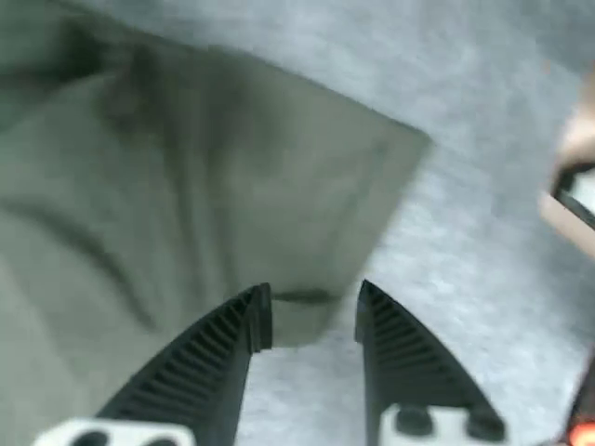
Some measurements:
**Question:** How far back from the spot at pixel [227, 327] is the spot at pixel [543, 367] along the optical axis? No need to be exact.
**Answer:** ~11 cm.

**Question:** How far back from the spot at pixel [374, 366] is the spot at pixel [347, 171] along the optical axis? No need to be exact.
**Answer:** ~8 cm.

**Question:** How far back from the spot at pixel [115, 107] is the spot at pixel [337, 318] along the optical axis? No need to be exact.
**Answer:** ~4 cm.

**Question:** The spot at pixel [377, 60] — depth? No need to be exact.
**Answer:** ~16 cm.

